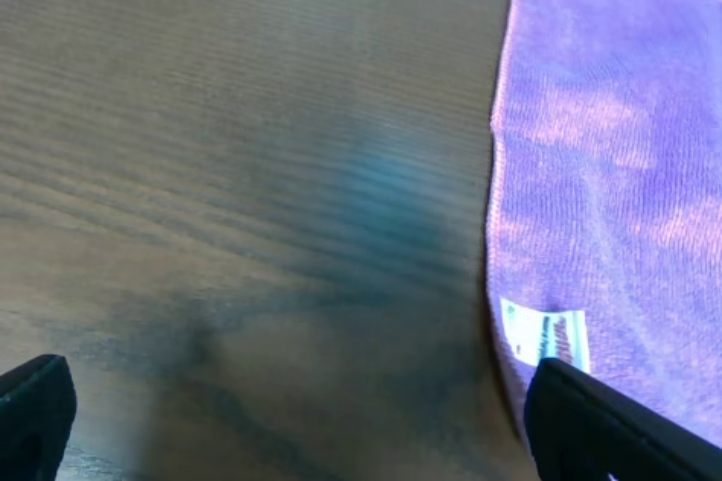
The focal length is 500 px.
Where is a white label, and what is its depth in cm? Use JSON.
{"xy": [544, 335], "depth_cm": 18.8}
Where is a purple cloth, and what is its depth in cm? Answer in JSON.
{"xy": [635, 200], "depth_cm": 22.3}
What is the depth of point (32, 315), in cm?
16.9
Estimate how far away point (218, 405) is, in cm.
16.4
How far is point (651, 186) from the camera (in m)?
0.227
